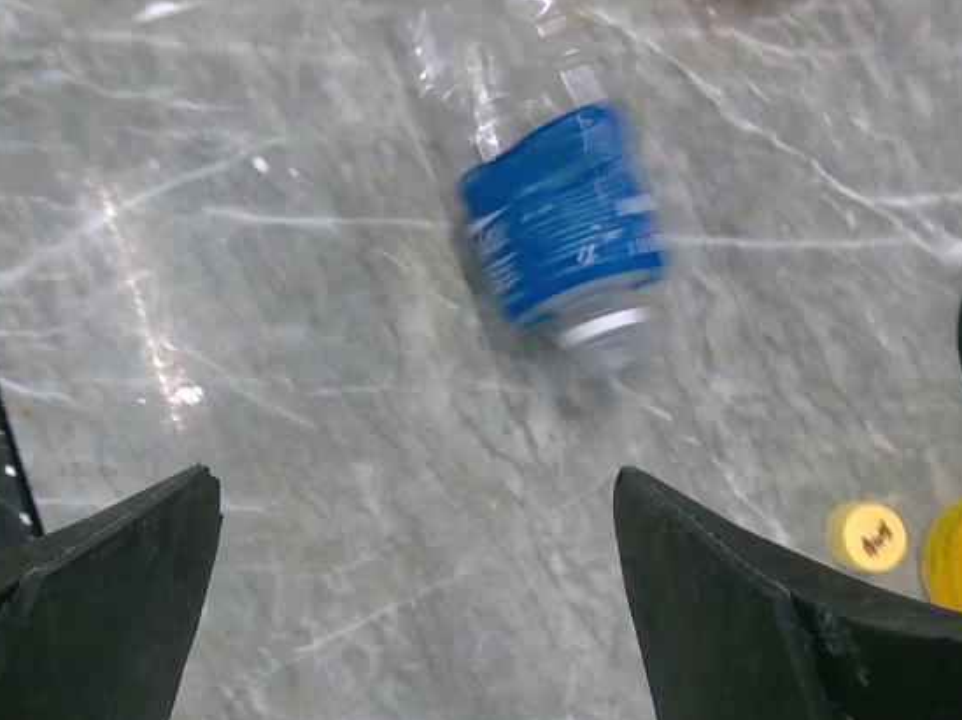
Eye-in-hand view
If the blue-labelled bottle near [572, 218] is dragged toward the yellow cap near [868, 538], which side of the blue-labelled bottle near [572, 218] trails, left or right? -> Left
Which way should the camera turn, left or right, for the yellow cap near [868, 538] to leave the frame before whatever is at the centre of the current view does? -> Left
